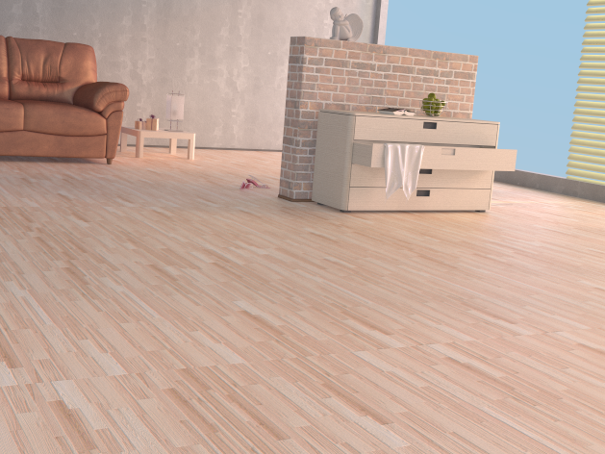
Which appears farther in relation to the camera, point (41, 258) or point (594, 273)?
point (594, 273)

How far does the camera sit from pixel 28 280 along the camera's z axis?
3.00 metres

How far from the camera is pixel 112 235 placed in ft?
12.9

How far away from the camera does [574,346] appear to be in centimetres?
270

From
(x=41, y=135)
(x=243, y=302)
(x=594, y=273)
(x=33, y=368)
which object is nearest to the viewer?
(x=33, y=368)

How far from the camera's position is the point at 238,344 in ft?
8.06

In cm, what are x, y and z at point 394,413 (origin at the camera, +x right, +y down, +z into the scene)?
(22, 44, 203)

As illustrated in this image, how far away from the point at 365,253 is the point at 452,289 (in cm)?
68

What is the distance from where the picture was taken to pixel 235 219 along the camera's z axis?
15.2 ft

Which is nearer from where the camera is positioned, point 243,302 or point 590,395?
point 590,395

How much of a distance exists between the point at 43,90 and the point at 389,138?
3.29 meters

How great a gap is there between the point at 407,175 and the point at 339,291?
2.06 metres

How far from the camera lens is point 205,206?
5048 millimetres

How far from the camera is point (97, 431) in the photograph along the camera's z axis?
180cm

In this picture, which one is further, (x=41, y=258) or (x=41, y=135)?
(x=41, y=135)

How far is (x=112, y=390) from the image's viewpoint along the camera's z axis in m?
2.04

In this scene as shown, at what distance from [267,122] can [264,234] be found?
5.27m

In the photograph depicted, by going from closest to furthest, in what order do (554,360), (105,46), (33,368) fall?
(33,368) < (554,360) < (105,46)

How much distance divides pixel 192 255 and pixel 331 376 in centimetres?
151

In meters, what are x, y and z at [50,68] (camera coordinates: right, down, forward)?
(-2.12, -1.33, 7.19)

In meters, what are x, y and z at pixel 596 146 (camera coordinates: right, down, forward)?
(2.43, -0.66, 7.02)

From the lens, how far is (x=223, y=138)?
9.19 meters

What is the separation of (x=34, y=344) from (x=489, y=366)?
1.27 metres
